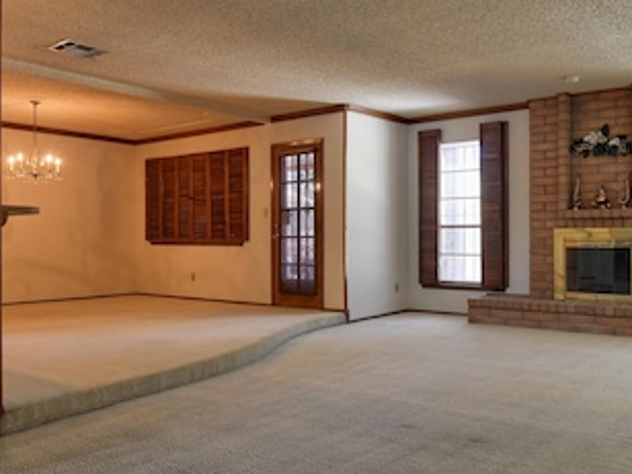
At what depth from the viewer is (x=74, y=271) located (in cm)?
959

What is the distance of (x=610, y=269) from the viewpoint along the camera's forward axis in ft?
19.4

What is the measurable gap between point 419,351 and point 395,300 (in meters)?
2.68

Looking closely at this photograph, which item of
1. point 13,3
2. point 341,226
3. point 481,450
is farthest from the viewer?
point 341,226

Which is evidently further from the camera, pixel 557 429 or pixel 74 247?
pixel 74 247

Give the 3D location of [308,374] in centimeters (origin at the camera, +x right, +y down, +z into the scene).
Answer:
(-2, 98, 445)

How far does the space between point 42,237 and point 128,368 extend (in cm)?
559

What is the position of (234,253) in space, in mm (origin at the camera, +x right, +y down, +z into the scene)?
(-1013, 227, 8667)

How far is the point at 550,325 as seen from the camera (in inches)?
235

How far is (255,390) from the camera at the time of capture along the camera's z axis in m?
4.06

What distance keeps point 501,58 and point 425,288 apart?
3.45 m

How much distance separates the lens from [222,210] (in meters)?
8.81

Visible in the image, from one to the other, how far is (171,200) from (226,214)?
1288mm

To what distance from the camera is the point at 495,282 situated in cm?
695

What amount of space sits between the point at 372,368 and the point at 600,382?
1.63 meters

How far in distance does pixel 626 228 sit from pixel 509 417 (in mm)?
3487

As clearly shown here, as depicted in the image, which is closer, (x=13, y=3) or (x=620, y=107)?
(x=13, y=3)

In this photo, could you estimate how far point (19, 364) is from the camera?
4.56 metres

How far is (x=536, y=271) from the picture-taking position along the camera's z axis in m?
6.51

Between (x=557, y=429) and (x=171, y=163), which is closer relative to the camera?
(x=557, y=429)

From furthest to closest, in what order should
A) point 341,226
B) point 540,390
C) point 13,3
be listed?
point 341,226 > point 13,3 > point 540,390

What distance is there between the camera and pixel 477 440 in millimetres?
2828

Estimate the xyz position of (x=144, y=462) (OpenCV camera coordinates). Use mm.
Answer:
(-711, 982, 2867)
